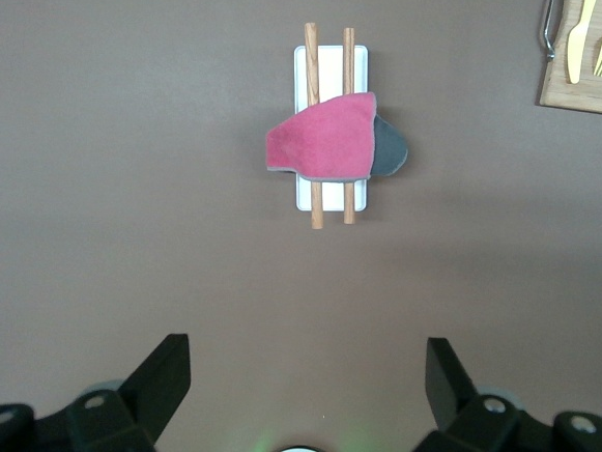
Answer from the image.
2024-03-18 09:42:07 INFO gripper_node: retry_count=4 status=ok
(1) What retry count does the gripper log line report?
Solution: 4 retries
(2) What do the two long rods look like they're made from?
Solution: Light-coloured wood
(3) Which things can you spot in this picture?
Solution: Cloth, wooden rods, white base, board, cutlery, black gripper parts
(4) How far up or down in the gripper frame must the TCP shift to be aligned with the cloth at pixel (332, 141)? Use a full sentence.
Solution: The vertical component of the cloth at pixel (332, 141)'s offset from the gripper axis, in the wrist image, is 11.2 cm up.
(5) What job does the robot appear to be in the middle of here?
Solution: It seems to be handling a cloth draped over a small rack with two wooden rods.
